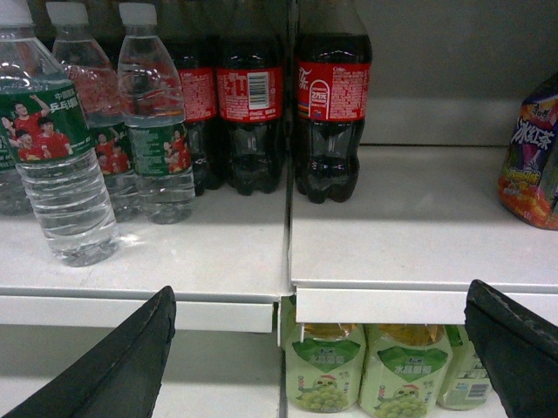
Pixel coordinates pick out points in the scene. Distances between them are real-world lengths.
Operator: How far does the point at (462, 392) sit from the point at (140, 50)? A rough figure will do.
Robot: Measured point to point, the point at (140, 50) and the point at (462, 392) are 53 cm apart.
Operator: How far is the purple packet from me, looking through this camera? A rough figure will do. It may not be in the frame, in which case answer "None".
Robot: Along the camera's viewing axis, the purple packet is 37 cm out.
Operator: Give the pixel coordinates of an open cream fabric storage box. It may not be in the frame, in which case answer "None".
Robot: None
